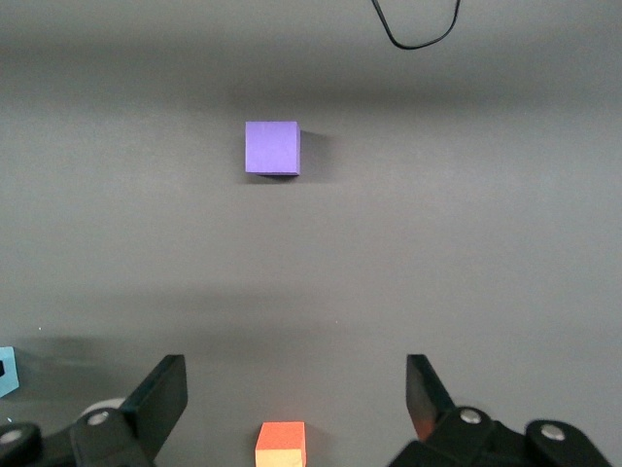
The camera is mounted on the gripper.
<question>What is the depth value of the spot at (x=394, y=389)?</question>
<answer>It's 20.7 in away.</answer>
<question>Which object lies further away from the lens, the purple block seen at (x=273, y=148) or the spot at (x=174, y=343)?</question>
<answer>Looks like the spot at (x=174, y=343).</answer>
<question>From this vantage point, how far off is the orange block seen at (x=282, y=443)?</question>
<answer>About 19.3 in.</answer>
